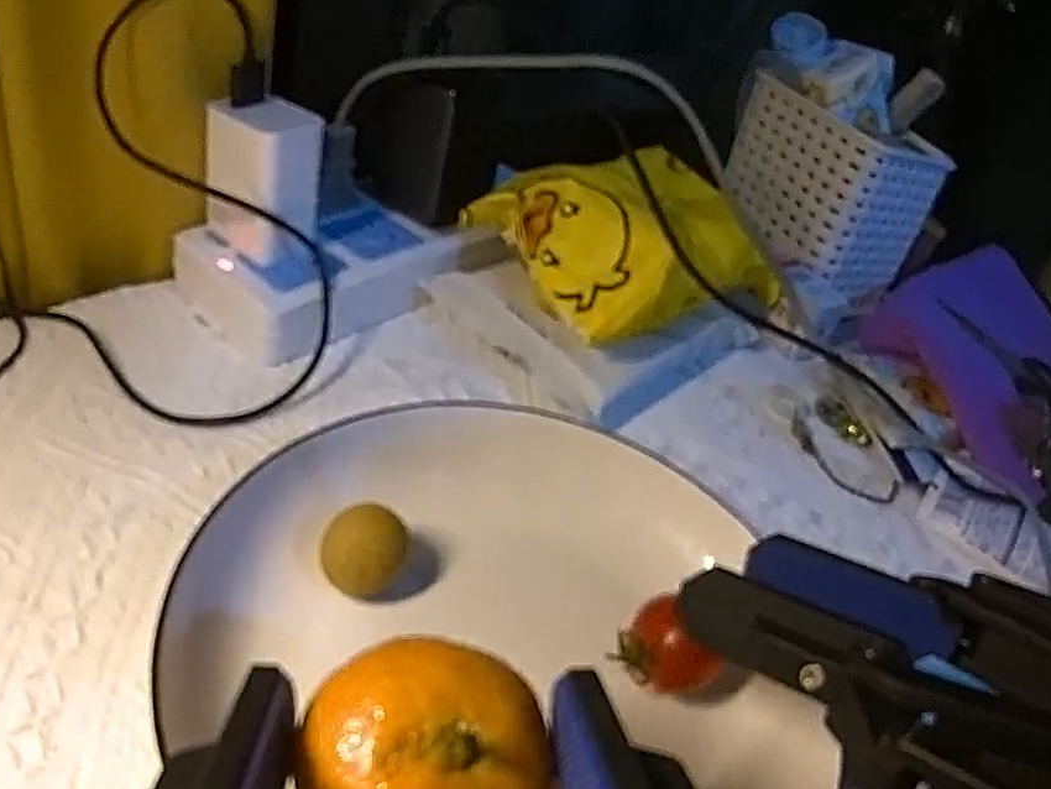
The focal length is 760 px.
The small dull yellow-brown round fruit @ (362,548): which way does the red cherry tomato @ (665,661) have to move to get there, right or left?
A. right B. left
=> B
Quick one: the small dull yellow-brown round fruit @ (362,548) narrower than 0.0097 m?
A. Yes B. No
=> B
